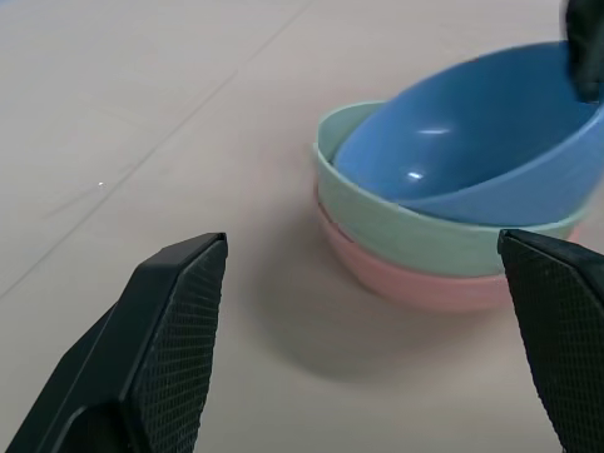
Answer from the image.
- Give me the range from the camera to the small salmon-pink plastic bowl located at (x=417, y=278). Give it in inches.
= 8.5
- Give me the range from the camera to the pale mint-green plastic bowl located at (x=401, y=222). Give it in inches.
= 7.9
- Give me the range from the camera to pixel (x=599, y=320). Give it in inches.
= 2.6
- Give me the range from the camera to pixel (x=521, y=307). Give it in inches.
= 3.7
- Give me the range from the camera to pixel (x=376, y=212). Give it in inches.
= 8.1
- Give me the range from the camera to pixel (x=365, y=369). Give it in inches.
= 9.3
